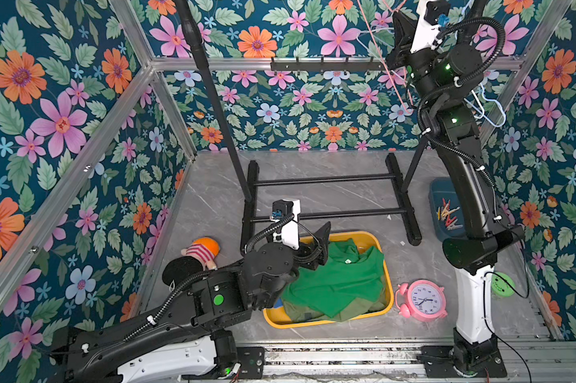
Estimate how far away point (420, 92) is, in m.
0.57
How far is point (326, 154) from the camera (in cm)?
123.5
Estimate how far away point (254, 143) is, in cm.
123.5
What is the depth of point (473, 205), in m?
0.53
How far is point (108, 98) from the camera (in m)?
0.80
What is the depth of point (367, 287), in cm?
78.5
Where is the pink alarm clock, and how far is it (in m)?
(415, 300), 0.831 m
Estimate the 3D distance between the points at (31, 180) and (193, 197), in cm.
52.3
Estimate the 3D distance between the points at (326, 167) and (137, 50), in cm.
73.0
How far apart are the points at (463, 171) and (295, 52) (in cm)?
65.2
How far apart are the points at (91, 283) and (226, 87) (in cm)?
69.9
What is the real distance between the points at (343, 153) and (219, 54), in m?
0.60
